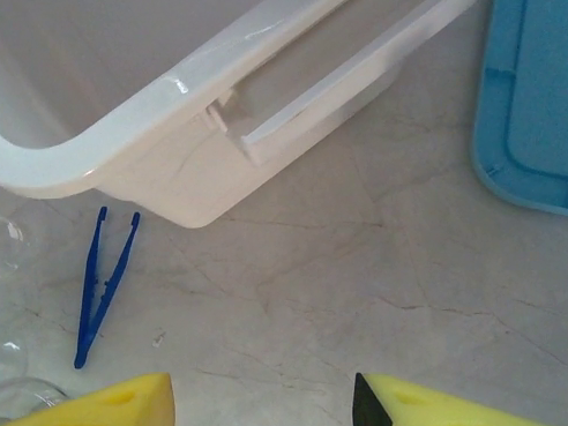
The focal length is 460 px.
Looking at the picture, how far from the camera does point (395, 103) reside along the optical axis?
314 mm

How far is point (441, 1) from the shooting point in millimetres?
143

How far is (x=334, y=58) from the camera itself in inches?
5.77

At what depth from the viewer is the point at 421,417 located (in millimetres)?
71

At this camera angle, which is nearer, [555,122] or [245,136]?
[245,136]

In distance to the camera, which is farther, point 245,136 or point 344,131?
point 344,131

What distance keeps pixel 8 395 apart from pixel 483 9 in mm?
414

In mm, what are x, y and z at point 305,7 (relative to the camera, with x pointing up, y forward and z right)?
(62, 138, 6)

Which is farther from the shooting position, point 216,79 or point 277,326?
point 277,326

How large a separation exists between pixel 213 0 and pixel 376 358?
283 millimetres

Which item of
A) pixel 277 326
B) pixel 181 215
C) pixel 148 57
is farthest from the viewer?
pixel 148 57

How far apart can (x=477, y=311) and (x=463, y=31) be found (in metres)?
0.191

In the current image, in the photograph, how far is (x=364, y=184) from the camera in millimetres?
300

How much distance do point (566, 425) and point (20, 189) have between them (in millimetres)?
290

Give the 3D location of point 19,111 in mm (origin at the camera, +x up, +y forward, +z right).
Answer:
(34, 147, -89)

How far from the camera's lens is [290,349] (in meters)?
0.276

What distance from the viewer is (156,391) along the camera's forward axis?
7.8 cm

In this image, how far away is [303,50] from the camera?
0.491 ft

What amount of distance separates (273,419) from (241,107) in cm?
19.4

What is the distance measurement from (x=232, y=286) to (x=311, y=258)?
0.175ft

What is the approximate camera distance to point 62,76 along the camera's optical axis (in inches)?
13.26

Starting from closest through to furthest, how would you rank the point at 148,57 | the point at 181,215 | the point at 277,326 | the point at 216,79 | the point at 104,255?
the point at 216,79, the point at 181,215, the point at 277,326, the point at 104,255, the point at 148,57

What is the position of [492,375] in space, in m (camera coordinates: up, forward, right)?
(-0.093, 0.262, 0.119)
